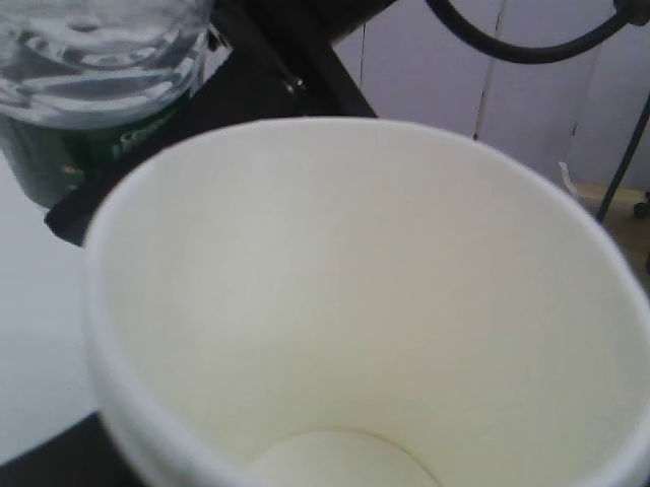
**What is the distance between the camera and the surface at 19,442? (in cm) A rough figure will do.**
24cm

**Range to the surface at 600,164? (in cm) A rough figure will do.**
203cm

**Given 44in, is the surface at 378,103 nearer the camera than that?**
no

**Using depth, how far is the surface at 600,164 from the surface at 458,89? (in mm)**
733mm

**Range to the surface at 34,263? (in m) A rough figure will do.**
0.36m

